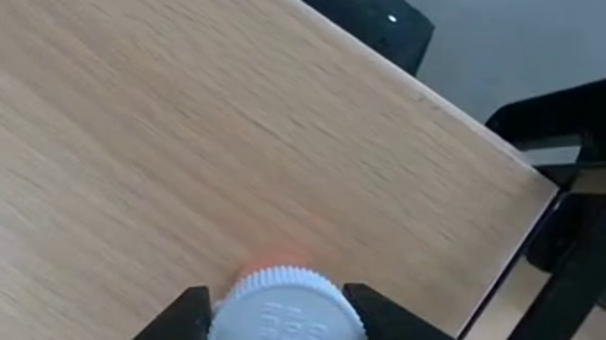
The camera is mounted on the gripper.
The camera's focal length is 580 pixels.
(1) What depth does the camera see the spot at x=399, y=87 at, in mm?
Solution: Roughly 155 mm.
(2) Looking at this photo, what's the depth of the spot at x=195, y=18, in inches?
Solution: Approximately 5.8 in.
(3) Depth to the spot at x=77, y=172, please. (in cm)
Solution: Estimated at 14.2 cm.
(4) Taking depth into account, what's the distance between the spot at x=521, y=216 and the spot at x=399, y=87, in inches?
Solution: ~1.8 in
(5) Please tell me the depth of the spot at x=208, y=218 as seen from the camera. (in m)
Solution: Approximately 0.147 m.
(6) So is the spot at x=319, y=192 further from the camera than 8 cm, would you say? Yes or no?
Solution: yes
